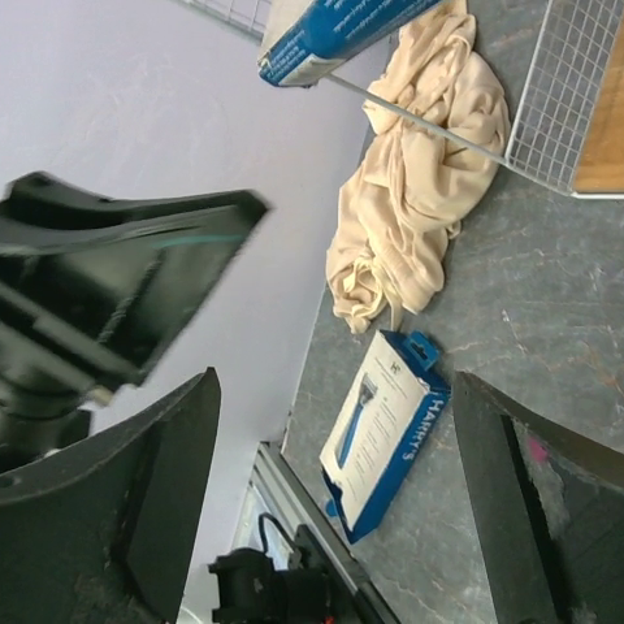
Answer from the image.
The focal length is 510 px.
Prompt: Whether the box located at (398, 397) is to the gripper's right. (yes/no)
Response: Yes

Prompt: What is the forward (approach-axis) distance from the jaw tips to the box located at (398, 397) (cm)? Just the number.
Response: 18.7

